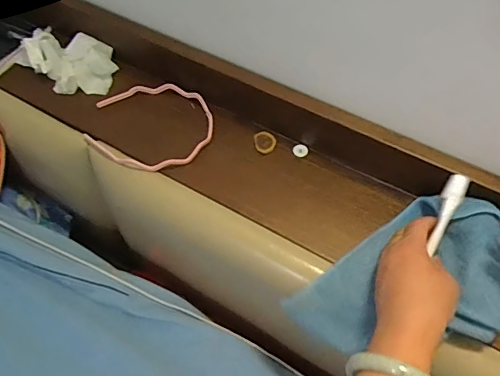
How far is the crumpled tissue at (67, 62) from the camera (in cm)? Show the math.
Opposite edges: (18, 56), (116, 71)
Physical size ≈ 12.7 cm
Size in the image = √((116 - 18)² + (71 - 56)²) = 99 px
Focal length ≈ 460 px
Depth = focal length × physical size / size in the image = 460 × 12.7 / 99 = 59.0 cm
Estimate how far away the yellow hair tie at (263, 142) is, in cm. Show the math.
Opposite edges: (264, 131), (264, 154)
Physical size ≈ 2.7 cm
Size in the image = 154 - 131 = 23 px
Depth = focal length × physical size / size in the image = 460 × 2.7 / 23 = 54.0 cm
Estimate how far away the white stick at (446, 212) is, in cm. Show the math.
Opposite edges: (463, 175), (427, 253)
Physical size ≈ 7.8 cm
Size in the image = √((463 - 427)² + (253 - 175)²) = 86 px
Depth = focal length × physical size / size in the image = 460 × 7.8 / 86 = 41.7 cm
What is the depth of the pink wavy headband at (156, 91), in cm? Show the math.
Opposite edges: (83, 135), (213, 125)
Physical size ≈ 15.6 cm
Size in the image = √((213 - 83)² + (135 - 125)²) = 130 px
Depth = focal length × physical size / size in the image = 460 × 15.6 / 130 = 55.2 cm
